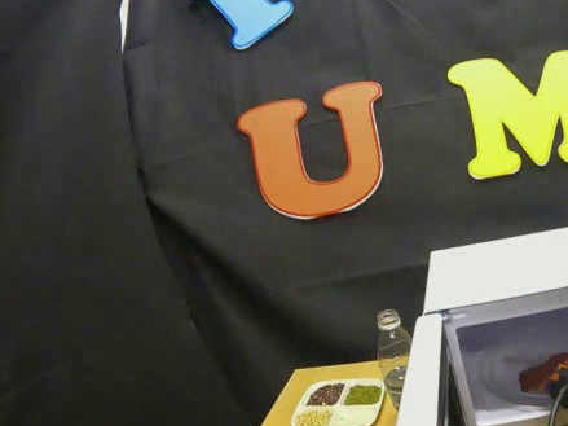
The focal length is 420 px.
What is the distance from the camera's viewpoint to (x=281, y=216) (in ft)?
2.809

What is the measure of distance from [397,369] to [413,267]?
342 millimetres

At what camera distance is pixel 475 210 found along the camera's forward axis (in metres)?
0.750

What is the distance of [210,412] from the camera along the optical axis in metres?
0.852

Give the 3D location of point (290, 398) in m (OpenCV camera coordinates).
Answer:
(-0.011, 0.375, 0.693)

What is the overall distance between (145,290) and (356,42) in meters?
0.722

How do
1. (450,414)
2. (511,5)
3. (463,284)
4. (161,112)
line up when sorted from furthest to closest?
1. (161,112)
2. (511,5)
3. (463,284)
4. (450,414)

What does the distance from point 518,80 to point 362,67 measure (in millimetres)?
322

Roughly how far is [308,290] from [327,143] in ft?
1.117

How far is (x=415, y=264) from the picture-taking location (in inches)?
30.67

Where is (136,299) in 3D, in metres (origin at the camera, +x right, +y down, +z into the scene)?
(-0.327, 0.187, 0.832)

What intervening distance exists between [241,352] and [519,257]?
0.664 metres

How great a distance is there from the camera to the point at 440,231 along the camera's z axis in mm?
770

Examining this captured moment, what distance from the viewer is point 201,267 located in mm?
910

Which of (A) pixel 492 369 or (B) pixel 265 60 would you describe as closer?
(A) pixel 492 369

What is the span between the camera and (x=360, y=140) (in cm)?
81.0

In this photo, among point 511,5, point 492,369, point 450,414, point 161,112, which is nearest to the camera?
point 450,414

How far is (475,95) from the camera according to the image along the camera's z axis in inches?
29.18

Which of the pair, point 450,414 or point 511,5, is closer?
point 450,414

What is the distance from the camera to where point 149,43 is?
92.1cm

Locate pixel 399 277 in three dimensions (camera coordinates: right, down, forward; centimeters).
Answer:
(22.7, 14.6, 78.9)

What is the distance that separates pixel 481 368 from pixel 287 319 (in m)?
0.440
